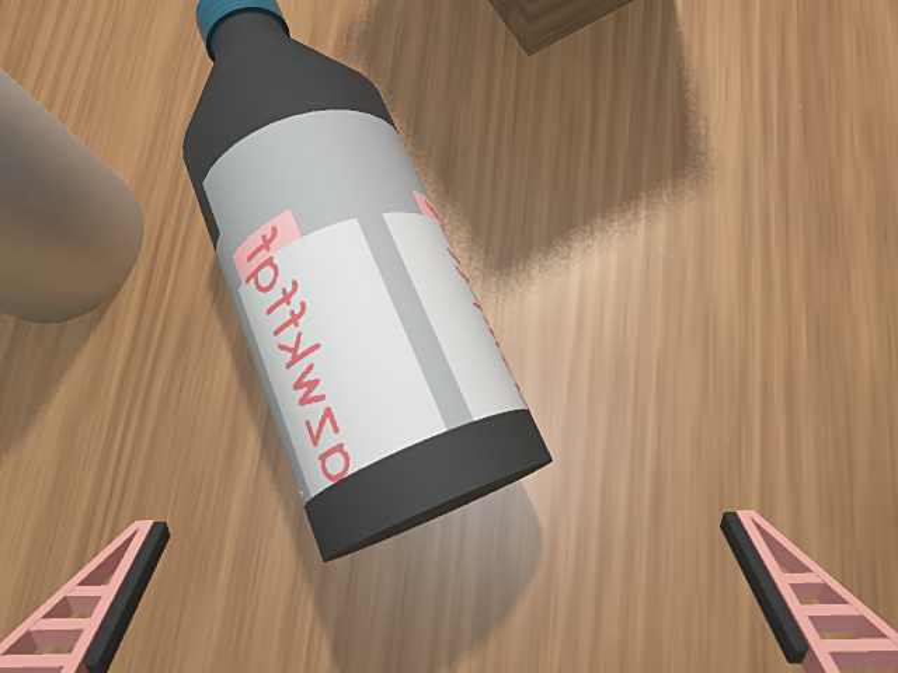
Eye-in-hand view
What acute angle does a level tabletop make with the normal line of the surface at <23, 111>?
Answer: 2 deg
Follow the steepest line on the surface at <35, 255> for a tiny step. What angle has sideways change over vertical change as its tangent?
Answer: 2 deg
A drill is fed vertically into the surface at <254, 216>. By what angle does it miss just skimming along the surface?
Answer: 67 deg
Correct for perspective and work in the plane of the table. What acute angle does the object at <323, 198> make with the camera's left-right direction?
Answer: 67 deg
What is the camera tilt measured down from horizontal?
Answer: 74 deg
